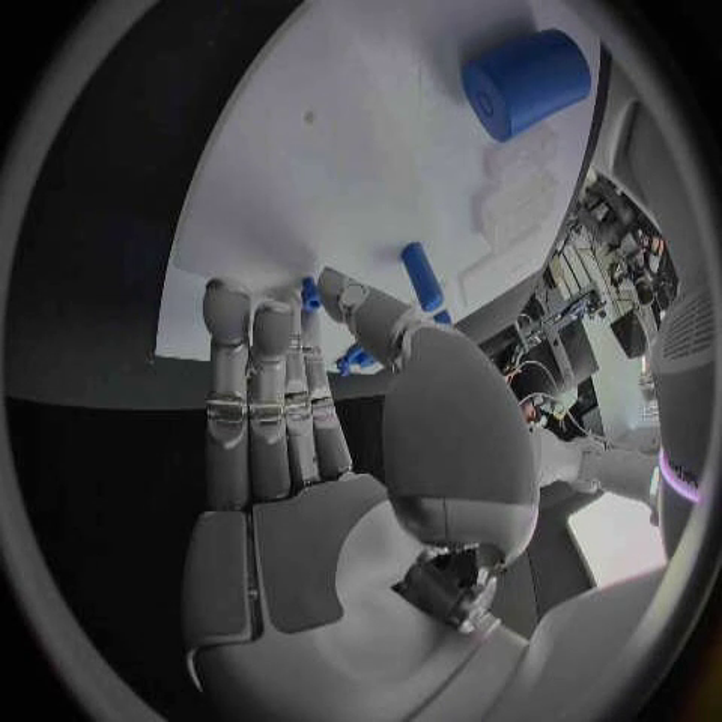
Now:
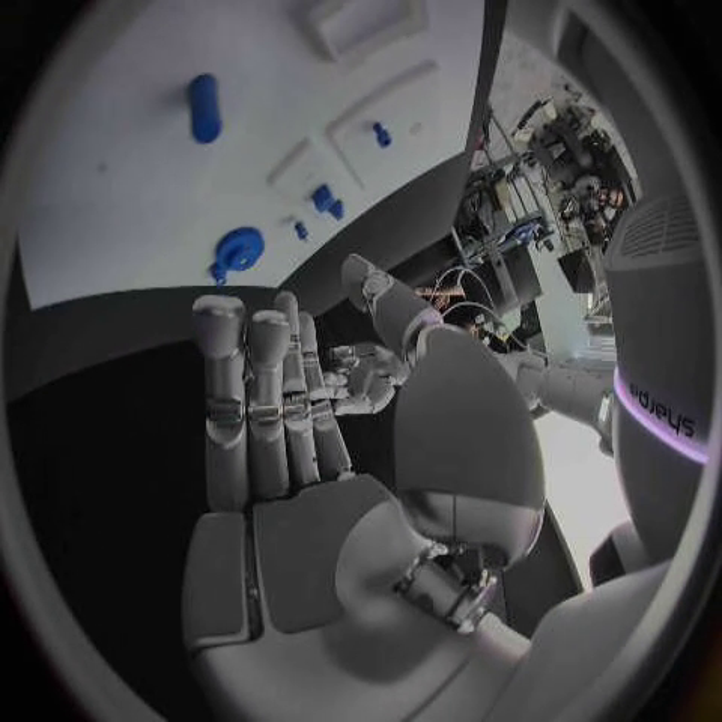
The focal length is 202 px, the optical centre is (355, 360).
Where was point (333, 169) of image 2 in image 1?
[452, 296]
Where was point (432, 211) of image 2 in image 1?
[506, 311]
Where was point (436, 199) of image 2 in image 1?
[512, 302]
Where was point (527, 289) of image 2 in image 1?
[583, 366]
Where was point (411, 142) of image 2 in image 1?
[507, 272]
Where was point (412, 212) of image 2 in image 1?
[491, 315]
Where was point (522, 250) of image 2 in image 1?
[577, 325]
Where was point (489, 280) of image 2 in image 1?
[549, 363]
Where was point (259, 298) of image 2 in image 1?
[354, 382]
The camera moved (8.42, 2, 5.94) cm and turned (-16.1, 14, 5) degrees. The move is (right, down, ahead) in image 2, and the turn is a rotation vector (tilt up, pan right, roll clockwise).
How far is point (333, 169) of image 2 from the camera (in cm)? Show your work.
Same point in image 1: (452, 296)
Lens distortion: too large to triangulate
Estimated depth ≈ 18.1 cm
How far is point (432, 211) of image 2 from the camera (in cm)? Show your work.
Same point in image 1: (506, 311)
Lens distortion: too large to triangulate
Estimated depth ≈ 39.6 cm
